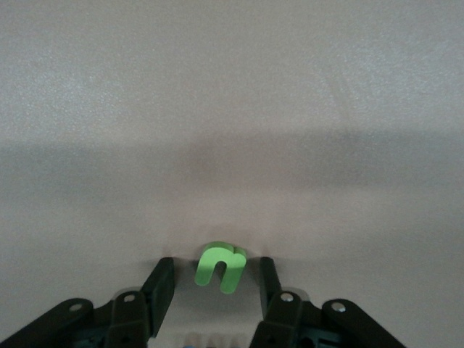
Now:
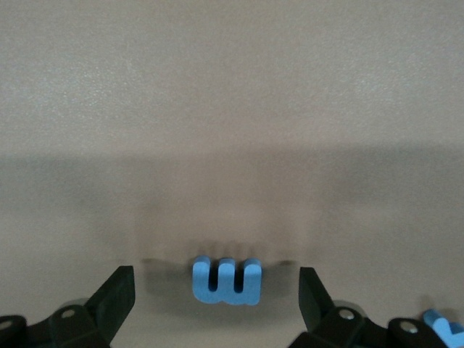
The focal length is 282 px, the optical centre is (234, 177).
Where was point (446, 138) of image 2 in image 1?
[411, 244]
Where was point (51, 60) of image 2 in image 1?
[40, 181]
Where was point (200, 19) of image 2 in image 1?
[180, 144]
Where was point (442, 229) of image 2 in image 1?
[409, 322]
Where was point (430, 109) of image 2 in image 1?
[396, 219]
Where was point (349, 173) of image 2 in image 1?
[322, 276]
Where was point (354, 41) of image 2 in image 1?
[325, 161]
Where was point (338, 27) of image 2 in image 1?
[310, 149]
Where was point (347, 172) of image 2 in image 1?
[321, 275]
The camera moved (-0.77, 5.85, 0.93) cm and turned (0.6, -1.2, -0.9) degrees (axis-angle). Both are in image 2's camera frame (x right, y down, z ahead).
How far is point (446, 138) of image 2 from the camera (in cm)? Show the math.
In image 1: (411, 244)
Lens distortion: small
Without the rotation = (411, 244) rotated by (-0.6, 1.2, 0.9) degrees = (419, 251)
Disparity in y = 251 - 138 = 113 px
Pixels from centre = 251 - 177 = 74 px
Depth = (focal length * move down - pixels from centre * move ahead) / disparity = (282 * 5.85 - 74 * 0.93) / 113 = (1649.7 - 68.82) / 113 = 1580.88 / 113 = 14.0 cm
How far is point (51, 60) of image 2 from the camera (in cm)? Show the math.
In image 1: (40, 181)
Lens distortion: small
Without the rotation = (40, 181) rotated by (-0.6, 1.2, 0.9) degrees = (48, 181)
Disparity in y = 181 - 60 = 121 px
Pixels from centre = 181 - 177 = 4 px
Depth = (focal length * move down - pixels from centre * move ahead) / disparity = (282 * 5.85 - 4 * 0.93) / 121 = (1649.7 - 3.72) / 121 = 1645.98 / 121 = 13.6 cm
